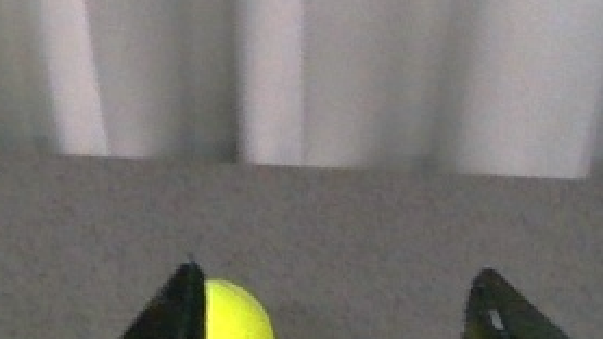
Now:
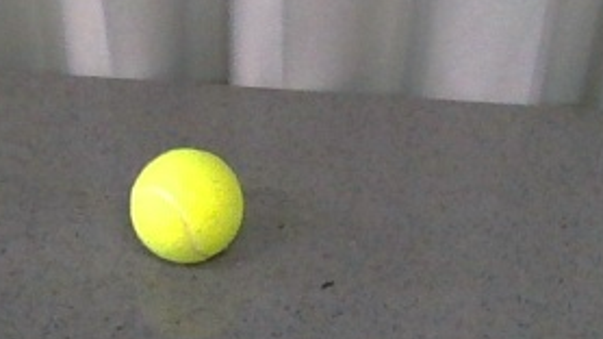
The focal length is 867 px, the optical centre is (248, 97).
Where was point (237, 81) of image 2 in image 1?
[250, 158]
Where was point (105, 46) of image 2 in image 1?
[99, 118]
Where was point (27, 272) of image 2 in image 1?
out of view
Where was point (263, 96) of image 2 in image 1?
[281, 178]
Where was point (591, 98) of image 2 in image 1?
out of view
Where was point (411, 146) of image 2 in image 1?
[452, 239]
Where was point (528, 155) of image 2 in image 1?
[585, 246]
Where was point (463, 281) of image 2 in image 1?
out of view
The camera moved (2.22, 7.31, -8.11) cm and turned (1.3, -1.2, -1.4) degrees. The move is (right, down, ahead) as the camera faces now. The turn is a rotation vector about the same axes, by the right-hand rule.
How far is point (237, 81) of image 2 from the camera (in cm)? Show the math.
In image 1: (250, 158)
Lens distortion: small
Without the rotation = (250, 158) rotated by (-1.3, 1.2, 1.4) degrees = (266, 178)
Disparity in y = 178 - 81 = 97 px
Pixels from centre = 178 - 97 = 81 px
Depth = (focal length · move down - pixels from centre · move ahead) / disparity = (867 · 7.31 - 81 · (-8.11)) / 97 = (6337.77 - (-656.91)) / 97 = 6994.68 / 97 = 72.1 cm
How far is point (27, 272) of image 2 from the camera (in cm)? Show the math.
In image 1: out of view, so can't triangulate
Depth by eye ≈ 51.9 cm
